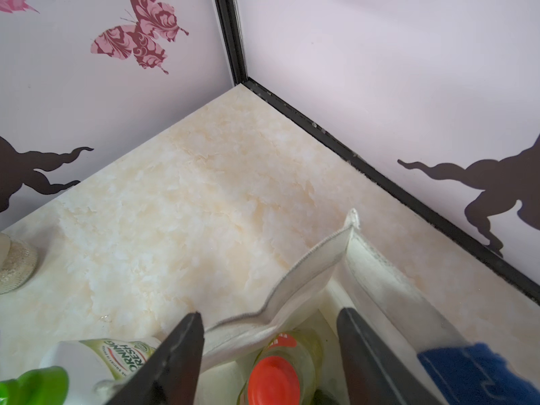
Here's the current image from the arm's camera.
depth of pixel x=135, y=127
Use m. Just the number.

0.540

Find the real distance, not the image one, between pixel x=337, y=359 and pixel x=409, y=239. Use m. Just the number.

0.196

Estimate the distance between the camera and pixel x=193, y=18. Use m. Just the number.

0.478

